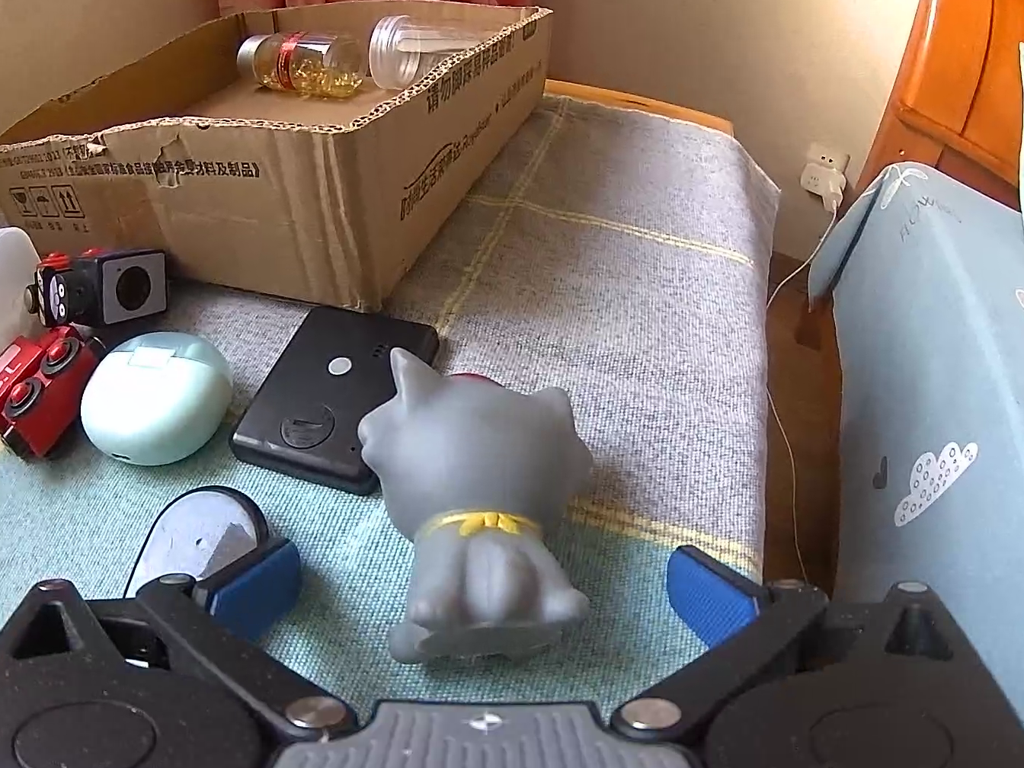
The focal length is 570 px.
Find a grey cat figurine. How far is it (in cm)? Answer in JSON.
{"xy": [481, 466], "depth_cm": 11.7}
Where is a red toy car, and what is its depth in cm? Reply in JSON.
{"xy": [28, 394], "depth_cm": 14.7}
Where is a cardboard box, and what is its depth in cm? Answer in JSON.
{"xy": [265, 191], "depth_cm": 16.6}
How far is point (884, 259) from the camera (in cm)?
65.8
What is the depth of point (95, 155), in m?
0.168
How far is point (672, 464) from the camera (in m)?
0.173
